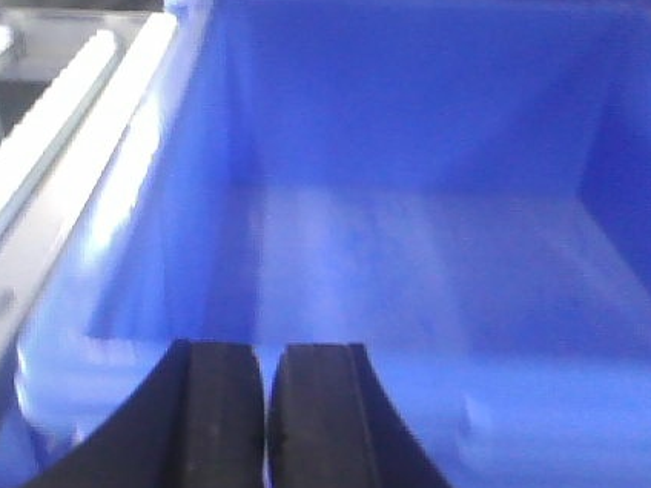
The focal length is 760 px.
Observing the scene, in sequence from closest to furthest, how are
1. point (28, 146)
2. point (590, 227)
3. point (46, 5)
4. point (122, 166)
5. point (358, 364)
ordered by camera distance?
point (358, 364) < point (122, 166) < point (590, 227) < point (28, 146) < point (46, 5)

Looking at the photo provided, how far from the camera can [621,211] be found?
601mm

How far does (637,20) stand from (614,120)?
0.248 ft

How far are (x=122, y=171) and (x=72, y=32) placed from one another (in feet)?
2.696

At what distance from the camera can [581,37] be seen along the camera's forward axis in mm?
610

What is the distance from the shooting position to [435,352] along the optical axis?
0.487m

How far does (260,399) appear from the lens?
4.13 inches

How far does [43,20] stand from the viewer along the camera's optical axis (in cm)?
102.3

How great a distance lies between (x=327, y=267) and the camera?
557 mm

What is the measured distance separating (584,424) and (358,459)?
127 millimetres

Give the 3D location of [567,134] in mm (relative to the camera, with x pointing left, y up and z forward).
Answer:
(-196, 91, 646)

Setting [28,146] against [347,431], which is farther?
[28,146]

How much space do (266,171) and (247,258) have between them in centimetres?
11.7

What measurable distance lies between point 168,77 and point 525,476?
0.920 feet

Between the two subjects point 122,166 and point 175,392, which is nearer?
point 175,392

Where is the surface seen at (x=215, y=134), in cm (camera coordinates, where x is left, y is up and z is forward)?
(7.9, 7.9, 53.6)

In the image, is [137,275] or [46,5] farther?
[46,5]

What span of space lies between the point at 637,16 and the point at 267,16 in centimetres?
27.5

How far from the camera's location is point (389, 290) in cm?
53.9

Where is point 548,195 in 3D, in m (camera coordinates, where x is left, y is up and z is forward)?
(-0.188, 0.042, 0.671)

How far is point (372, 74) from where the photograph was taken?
2.017ft

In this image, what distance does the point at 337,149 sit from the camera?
64.3 centimetres

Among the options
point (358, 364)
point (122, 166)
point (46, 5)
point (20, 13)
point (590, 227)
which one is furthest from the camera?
point (46, 5)
